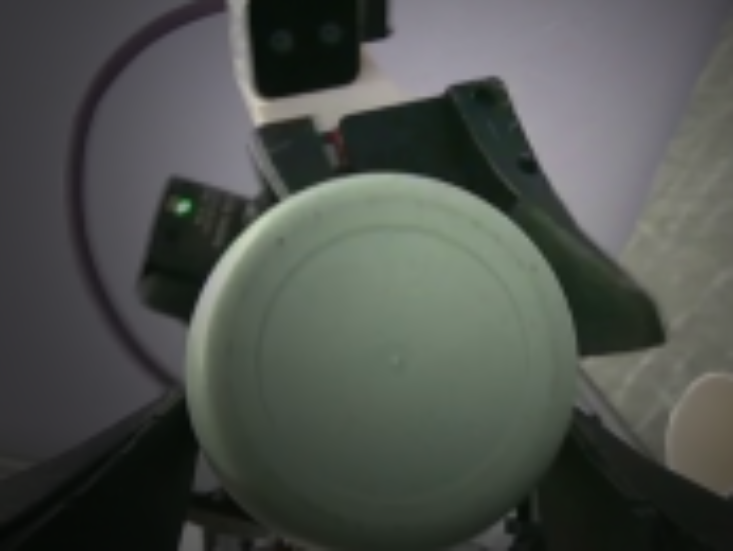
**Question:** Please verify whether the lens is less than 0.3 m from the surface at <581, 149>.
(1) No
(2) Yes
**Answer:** 1

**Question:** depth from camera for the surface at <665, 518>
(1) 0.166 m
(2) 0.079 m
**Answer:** 2

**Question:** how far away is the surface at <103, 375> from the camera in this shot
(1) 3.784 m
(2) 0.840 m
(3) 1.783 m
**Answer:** 2

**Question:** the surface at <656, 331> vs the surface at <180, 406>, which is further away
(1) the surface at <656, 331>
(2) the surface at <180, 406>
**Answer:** 1

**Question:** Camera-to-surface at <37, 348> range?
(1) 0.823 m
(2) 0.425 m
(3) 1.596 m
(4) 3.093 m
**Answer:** 1

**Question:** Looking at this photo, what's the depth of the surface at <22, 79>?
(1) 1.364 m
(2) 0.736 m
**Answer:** 2

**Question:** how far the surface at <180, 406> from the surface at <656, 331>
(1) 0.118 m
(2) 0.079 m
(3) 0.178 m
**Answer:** 1

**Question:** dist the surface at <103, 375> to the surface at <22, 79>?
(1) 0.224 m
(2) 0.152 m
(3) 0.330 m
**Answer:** 3

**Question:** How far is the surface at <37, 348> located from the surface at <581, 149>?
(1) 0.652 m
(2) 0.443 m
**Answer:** 1

